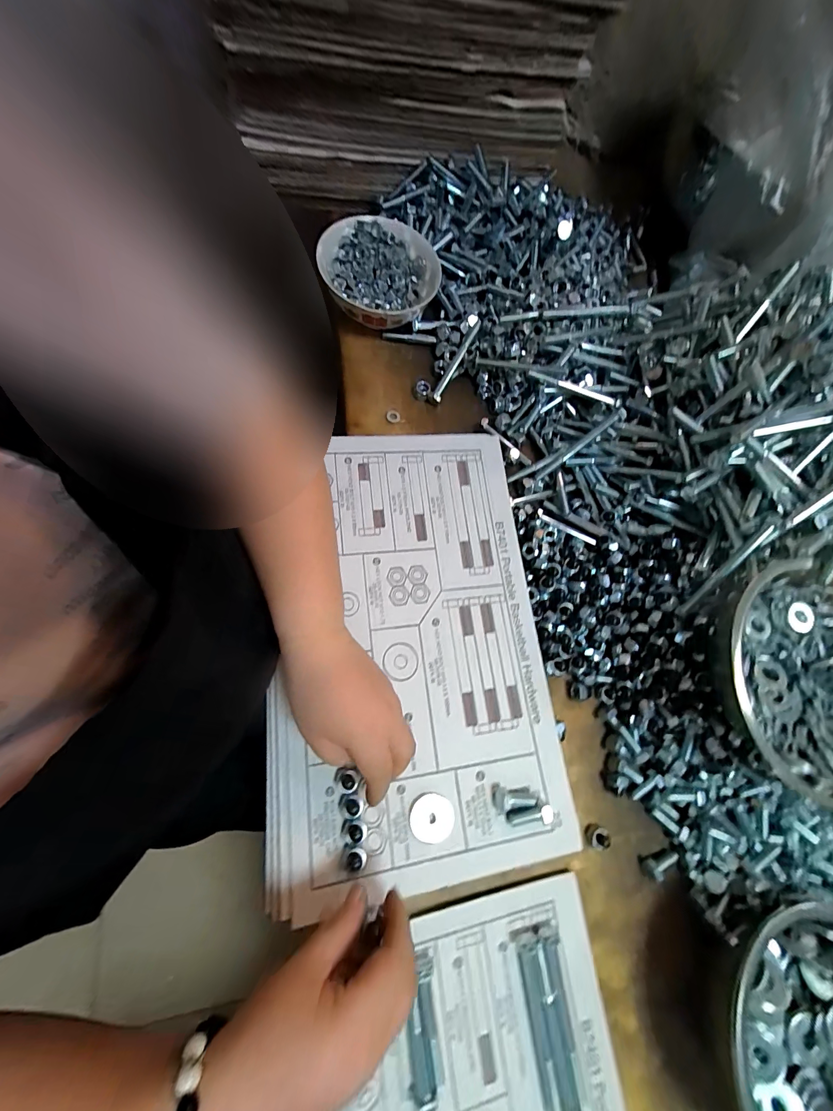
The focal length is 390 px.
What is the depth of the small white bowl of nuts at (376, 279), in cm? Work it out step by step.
Edges: (318, 271), (441, 271)
Actual size ~ 14.0 cm
Apparent size = 441 - 318 = 123 px
Distance = focal length * actual size / apparent size = 390 * 14.0 / 123 = 44.4 cm
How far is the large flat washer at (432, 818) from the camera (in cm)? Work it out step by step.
Edges: (432, 792), (432, 845)
Actual size ~ 4.1 cm
Apparent size = 845 - 792 = 53 px
Distance = focal length * actual size / apparent size = 390 * 4.1 / 53 = 30.2 cm
